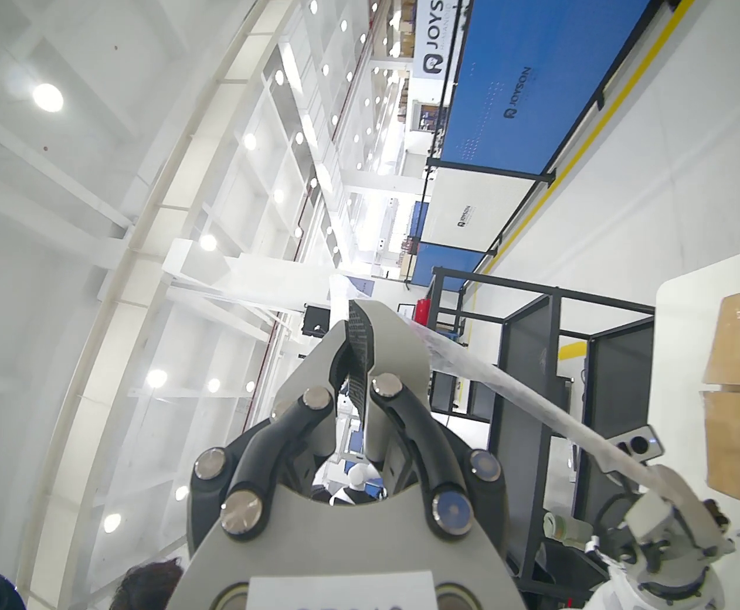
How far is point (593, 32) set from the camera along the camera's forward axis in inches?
60.84

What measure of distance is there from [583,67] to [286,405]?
268.7 centimetres

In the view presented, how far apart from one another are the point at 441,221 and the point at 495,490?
367.2 cm

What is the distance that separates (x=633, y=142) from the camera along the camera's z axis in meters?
1.590

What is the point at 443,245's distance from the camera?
3.916 m

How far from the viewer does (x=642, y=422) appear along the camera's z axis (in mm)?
845

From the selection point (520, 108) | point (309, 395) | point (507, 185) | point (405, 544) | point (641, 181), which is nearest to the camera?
point (405, 544)

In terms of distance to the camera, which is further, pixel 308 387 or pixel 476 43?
pixel 476 43

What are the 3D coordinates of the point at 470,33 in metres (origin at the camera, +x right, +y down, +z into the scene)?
(0.642, -1.728, 1.713)

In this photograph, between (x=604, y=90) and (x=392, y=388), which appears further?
(x=604, y=90)

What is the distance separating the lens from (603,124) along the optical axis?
191.4 centimetres

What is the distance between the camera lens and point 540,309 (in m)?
0.909

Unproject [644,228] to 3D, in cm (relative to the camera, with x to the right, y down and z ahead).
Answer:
(144.1, -39.7, 144.2)

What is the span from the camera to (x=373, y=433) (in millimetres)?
87

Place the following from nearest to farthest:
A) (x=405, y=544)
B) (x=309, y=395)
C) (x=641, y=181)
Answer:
(x=405, y=544)
(x=309, y=395)
(x=641, y=181)

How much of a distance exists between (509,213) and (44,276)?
418.1 centimetres

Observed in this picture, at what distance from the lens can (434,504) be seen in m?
0.057

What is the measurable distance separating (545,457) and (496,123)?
2434 millimetres

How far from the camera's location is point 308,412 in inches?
3.07

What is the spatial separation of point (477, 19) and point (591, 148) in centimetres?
120.7

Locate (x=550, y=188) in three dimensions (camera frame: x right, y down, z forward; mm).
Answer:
(1663, -1052, 2598)

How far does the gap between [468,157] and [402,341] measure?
9.724 feet

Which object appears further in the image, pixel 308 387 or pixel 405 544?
pixel 308 387
